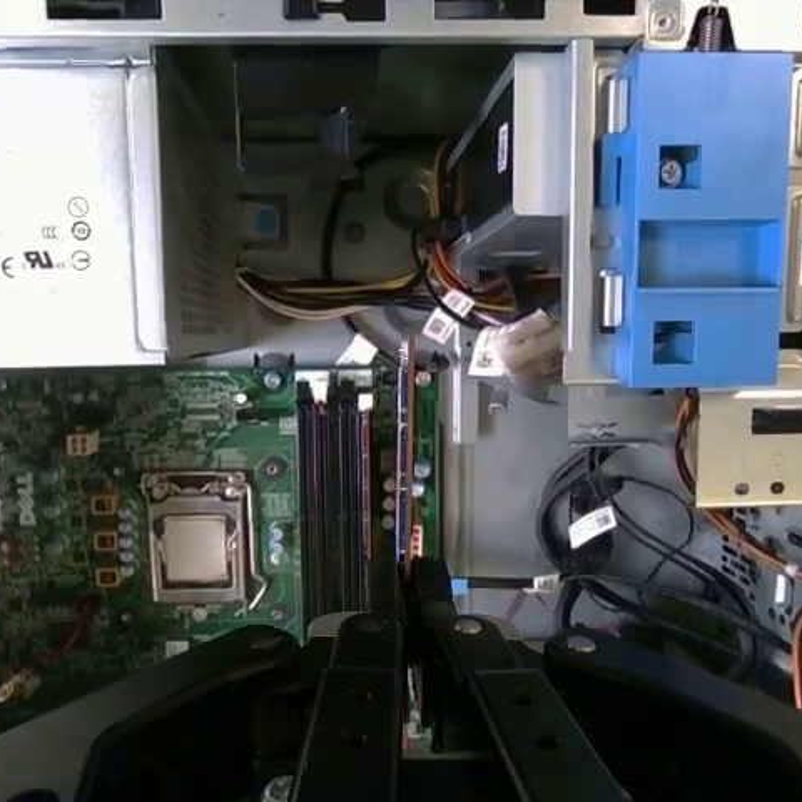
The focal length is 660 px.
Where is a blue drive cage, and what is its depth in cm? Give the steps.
Location: (694, 176)
Edges: (690, 384), (697, 53)
Apparent size = sqrt((697 - 690)**2 + (384 - 53)**2) = 331 px
Real size ~ 8.1 cm
Distance = focal length * real size / apparent size = 660 * 8.1 / 331 = 16.2 cm
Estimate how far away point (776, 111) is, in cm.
16.1
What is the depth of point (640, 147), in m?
0.16
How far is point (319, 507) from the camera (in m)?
0.32
